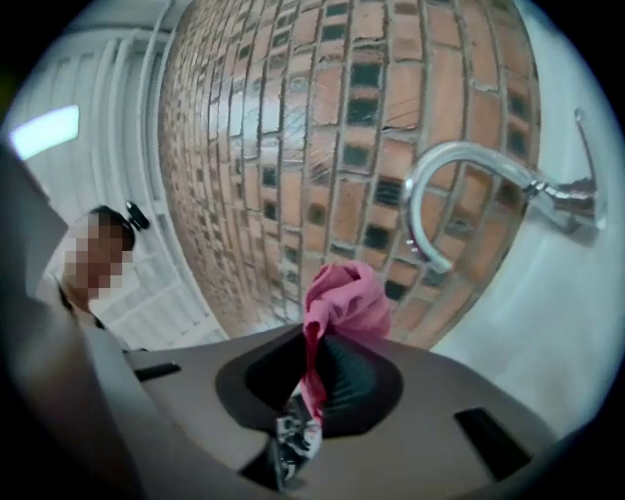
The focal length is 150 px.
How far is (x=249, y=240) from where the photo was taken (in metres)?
0.43

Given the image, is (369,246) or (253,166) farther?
(253,166)

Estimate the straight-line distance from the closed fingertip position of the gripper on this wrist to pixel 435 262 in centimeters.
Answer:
14.7

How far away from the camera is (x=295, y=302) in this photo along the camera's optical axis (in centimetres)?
44.7

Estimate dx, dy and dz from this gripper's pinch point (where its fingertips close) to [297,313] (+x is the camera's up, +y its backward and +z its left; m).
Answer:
(-0.172, -0.369, 0.041)

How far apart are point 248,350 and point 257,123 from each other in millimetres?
385

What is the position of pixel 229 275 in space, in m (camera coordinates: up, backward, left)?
(-0.132, -0.639, 0.385)

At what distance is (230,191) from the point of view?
1.254 feet

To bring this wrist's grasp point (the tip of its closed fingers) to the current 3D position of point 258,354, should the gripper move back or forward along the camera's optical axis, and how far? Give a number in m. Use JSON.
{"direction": "back", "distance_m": 0.047}

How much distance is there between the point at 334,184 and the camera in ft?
0.79

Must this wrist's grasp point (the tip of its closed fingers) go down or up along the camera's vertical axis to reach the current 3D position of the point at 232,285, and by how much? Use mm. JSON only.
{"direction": "down", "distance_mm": 135}

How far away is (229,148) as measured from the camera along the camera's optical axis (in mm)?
318

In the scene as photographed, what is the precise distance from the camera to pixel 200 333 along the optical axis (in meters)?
1.76

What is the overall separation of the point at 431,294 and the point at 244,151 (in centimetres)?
50.9

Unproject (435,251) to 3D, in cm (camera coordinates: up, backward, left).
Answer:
(-0.4, -12.9, -13.2)

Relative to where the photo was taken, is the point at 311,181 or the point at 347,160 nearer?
the point at 347,160

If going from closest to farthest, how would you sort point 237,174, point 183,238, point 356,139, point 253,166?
point 356,139 < point 253,166 < point 237,174 < point 183,238

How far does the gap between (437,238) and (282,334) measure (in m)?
0.25

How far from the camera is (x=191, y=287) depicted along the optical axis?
1.51 m

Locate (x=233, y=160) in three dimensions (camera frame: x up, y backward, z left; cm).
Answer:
(23.0, -32.7, 20.3)

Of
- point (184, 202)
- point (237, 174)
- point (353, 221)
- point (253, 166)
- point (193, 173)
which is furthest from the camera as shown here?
point (184, 202)

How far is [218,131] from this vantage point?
31.2cm

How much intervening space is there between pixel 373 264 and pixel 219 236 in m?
0.56

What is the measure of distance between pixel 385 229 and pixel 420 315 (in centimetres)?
21.0

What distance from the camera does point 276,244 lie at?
376 mm

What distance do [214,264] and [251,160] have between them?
615mm

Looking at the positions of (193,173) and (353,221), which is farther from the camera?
(193,173)
